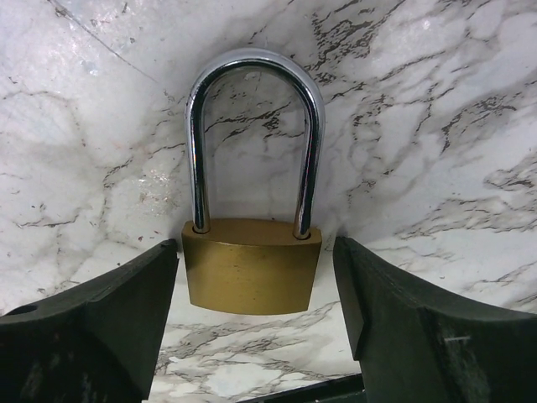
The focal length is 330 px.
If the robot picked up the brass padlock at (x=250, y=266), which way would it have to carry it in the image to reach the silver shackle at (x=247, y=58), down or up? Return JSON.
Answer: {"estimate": "up"}
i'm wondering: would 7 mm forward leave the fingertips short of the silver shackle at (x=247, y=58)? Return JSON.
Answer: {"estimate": true}
